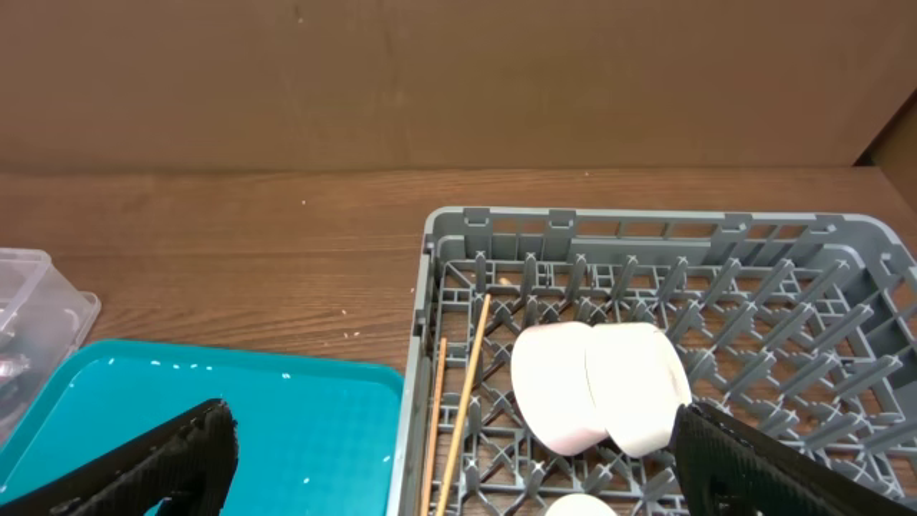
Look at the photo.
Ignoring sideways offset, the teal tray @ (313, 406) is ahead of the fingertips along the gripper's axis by 31.1 cm.
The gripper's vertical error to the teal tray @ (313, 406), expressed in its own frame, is 28.0 cm down.
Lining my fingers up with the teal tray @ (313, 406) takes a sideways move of 15.3 cm to the left.
